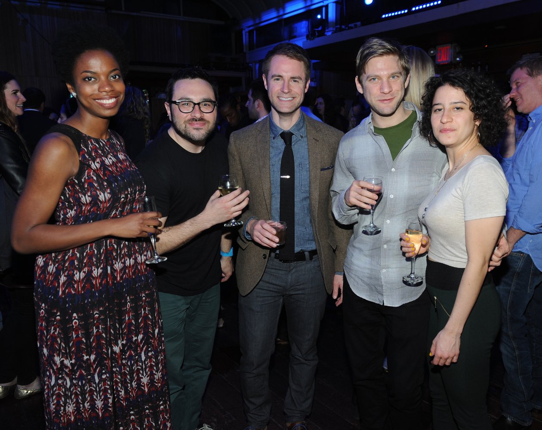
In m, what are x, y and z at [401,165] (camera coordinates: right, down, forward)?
(0.64, -0.24, 2.09)

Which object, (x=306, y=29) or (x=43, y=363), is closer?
(x=43, y=363)

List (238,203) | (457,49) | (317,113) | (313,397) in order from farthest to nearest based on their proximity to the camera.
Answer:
(457,49), (317,113), (313,397), (238,203)

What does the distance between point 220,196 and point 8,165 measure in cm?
149

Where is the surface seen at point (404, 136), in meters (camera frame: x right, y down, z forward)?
(0.69, -0.40, 2.16)

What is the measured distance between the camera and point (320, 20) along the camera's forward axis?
43.0ft

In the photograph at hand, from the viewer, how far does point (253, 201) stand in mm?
2373

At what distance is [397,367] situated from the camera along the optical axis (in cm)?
217

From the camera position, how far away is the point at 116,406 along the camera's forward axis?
6.08 ft

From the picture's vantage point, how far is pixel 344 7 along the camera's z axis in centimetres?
1223

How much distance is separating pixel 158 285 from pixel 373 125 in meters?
1.40

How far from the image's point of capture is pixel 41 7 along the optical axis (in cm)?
1338

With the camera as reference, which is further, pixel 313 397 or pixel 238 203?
pixel 313 397

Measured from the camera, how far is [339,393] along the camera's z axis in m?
3.01

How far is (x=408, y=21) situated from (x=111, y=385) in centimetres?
1048

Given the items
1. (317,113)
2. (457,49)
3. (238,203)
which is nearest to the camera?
(238,203)

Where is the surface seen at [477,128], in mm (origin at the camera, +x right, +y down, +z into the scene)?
(902, -377, 1844)

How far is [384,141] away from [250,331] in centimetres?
126

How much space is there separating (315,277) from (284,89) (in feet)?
3.44

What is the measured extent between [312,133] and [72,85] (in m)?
1.23

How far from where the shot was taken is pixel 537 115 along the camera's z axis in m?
2.63

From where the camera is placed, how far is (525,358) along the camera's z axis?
8.38 ft

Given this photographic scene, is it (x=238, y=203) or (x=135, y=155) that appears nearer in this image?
(x=238, y=203)
